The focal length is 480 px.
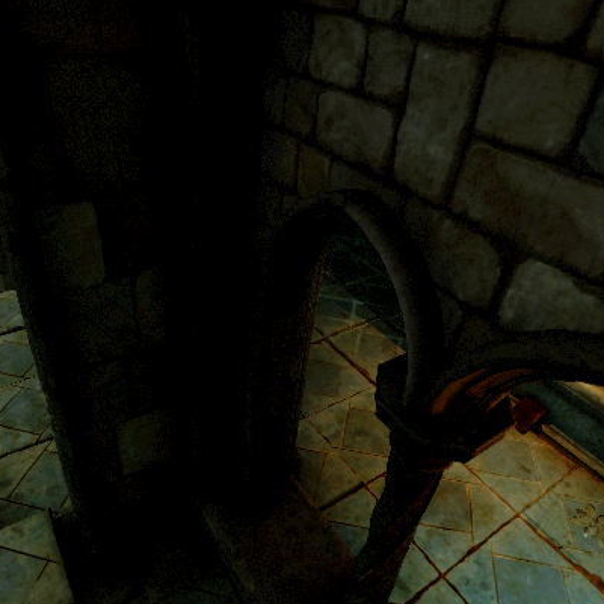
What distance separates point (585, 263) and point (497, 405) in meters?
0.70

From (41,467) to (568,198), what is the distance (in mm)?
4474

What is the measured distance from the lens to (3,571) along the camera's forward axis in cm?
329

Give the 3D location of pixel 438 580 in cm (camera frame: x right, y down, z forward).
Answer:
(104, 214, 387)

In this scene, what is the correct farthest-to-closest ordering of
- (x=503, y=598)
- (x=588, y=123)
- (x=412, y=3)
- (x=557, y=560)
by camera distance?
(x=557, y=560) → (x=503, y=598) → (x=412, y=3) → (x=588, y=123)

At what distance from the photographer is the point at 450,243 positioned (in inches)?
58.6

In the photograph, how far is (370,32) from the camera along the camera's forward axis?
1.50 m

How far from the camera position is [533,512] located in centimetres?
443

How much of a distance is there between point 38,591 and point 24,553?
313 mm

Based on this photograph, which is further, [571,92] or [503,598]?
[503,598]

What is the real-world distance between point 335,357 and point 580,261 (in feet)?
15.7

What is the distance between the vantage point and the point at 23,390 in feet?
15.7

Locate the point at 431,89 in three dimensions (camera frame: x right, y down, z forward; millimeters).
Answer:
(366, -613, 1395)

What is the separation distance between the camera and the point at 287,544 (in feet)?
10.2

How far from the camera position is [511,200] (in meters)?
1.30

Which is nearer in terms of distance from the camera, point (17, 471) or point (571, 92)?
point (571, 92)

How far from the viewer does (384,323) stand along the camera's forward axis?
6.54m

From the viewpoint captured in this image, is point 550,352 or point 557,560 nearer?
point 550,352

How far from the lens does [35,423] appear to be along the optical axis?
176 inches

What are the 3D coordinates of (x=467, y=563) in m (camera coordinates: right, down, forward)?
(1.30, 2.08, 4.01)

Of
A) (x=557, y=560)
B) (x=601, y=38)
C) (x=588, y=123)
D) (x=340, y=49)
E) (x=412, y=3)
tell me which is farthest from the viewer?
(x=557, y=560)

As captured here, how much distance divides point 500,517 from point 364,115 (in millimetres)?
4023

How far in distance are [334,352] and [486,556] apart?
263 cm
